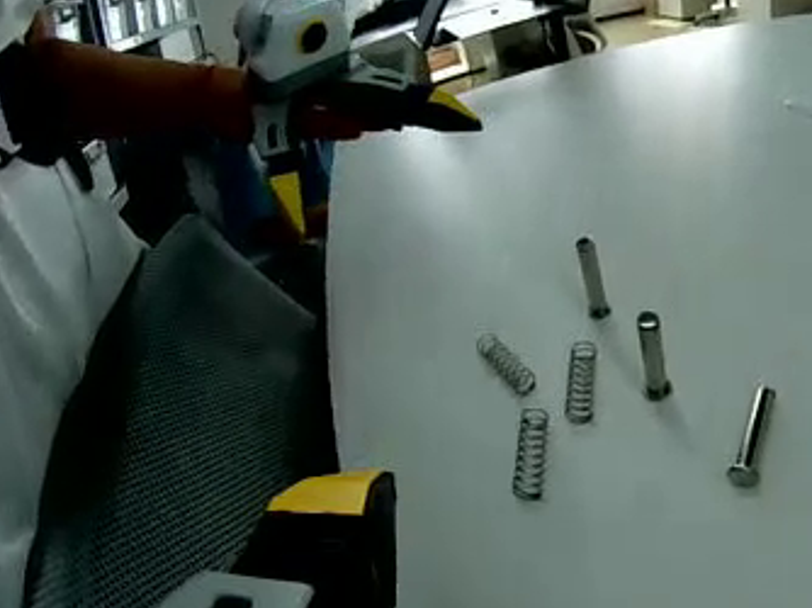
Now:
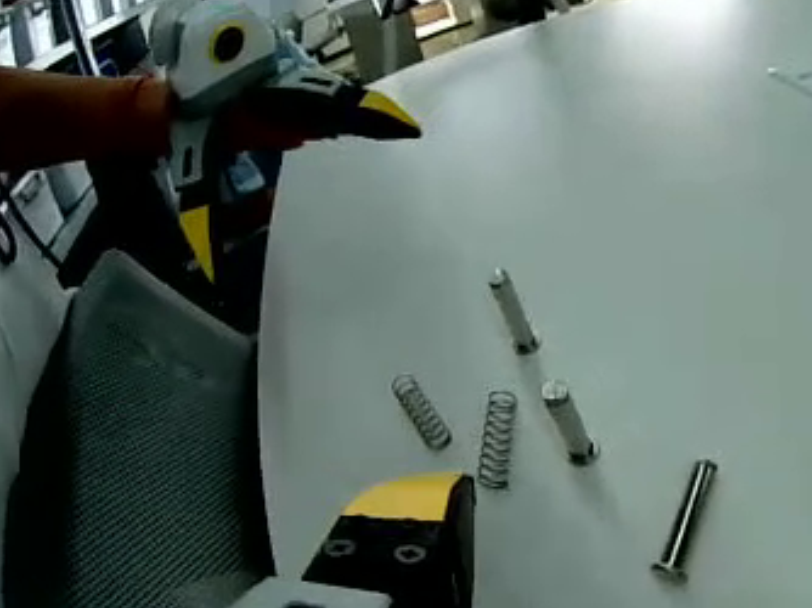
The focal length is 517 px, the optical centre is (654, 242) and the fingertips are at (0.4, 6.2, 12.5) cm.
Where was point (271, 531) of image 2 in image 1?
[340, 457]
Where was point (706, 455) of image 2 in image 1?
[765, 383]
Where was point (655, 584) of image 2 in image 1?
[730, 487]
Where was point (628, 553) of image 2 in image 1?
[703, 468]
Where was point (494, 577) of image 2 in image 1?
[581, 496]
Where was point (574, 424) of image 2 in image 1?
[657, 358]
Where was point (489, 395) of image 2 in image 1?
[572, 345]
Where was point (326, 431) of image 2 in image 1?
[408, 383]
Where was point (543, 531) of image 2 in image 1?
[626, 454]
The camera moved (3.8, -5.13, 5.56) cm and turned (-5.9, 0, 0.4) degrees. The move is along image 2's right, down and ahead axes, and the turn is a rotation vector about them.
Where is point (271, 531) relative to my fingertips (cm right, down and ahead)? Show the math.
Same point in image 1: (340, 457)
Lens distortion: too large to triangulate
Estimated depth: about 19.9 cm
Right of the camera: about -21.9 cm
Down from the camera: about 16.5 cm
From the fingertips = (right, down, depth) - fingertips = (-21.9, 16.5, 19.9) - (0.4, 6.2, 12.5) = (-22.3, 10.3, 7.4) cm
Between the fingers? no
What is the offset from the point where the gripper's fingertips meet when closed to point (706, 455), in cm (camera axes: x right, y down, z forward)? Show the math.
Same point in image 1: (765, 383)
Lens distortion: small
With the camera's turn undone = (765, 383) rotated by (5.9, 0, -0.4) degrees = (763, 326)
Shift in y = 326 - 455 = -129 px
Pixels from centre = 326 - 242 = 84 px
Depth = (focal length * move down - pixels from centre * move ahead) / shift = (517 * (-5.13) - 84 * 5.56) / (-129) = (-2652.21 - 467.04) / (-129) = -3119.25 / (-129) = 24.2 cm
Right of the camera: about 2.6 cm
Down from the camera: about 10.6 cm
From the fingertips = (right, down, depth) - fingertips = (2.6, 10.6, 24.2) - (0.4, 6.2, 12.5) = (2.2, 4.4, 11.7) cm
Between the fingers? no
